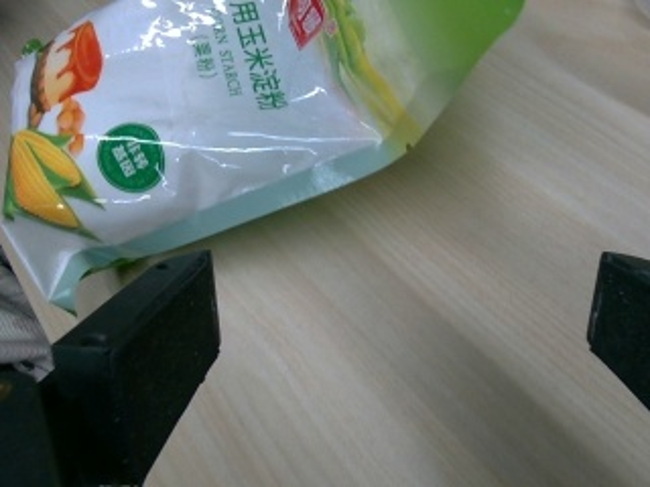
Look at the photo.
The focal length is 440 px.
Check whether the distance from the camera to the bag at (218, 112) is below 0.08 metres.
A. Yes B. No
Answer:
B.
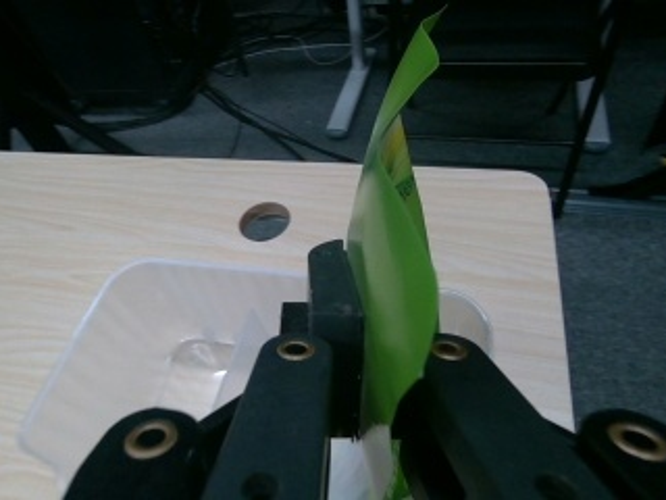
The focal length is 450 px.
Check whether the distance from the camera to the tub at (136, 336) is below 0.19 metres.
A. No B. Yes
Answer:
A.
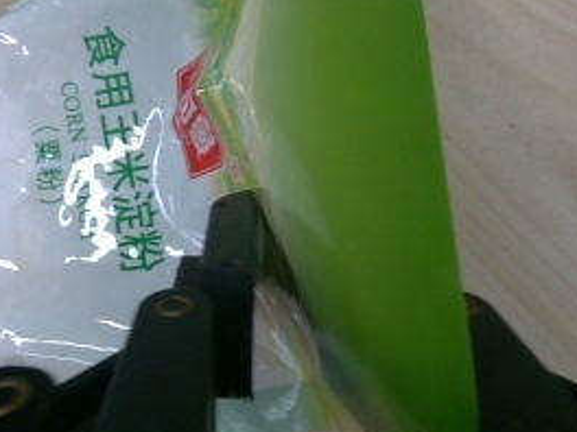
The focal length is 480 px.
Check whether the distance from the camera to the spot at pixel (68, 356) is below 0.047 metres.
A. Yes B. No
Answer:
B.
